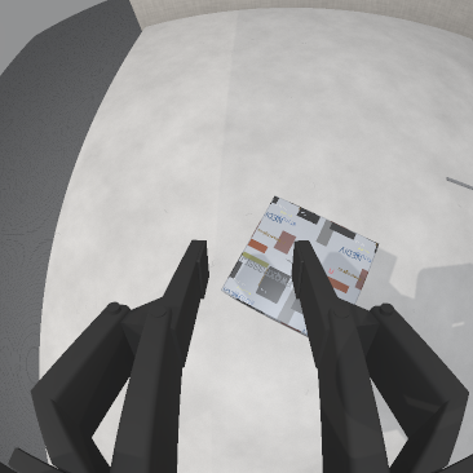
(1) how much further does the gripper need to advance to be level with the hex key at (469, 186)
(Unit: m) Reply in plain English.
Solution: The approach-axis offset between the TCP and the hex key at (469, 186) is 0.114 meters.
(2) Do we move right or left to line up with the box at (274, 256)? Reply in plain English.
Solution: The box at (274, 256) is positioned to the gripper's right.
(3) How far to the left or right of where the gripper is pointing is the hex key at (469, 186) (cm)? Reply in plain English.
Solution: The lateral shift required before the jaws line up with the hex key at (469, 186) is 24.2 centimeters to the right.
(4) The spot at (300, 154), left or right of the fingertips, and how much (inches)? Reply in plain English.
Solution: Centering the tool tip on the spot at (300, 154) calls for a sideways translation of 2.0 inches to the right.
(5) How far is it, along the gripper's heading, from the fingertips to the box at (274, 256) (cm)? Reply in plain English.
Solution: Only counting the approach direction, the box at (274, 256) is forward of the fingertip plane by 2.6 centimeters.
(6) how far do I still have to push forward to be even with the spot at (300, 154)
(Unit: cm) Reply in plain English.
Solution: The remaining forward travel before the fingers are even with the spot at (300, 154) is 15.6 centimeters.
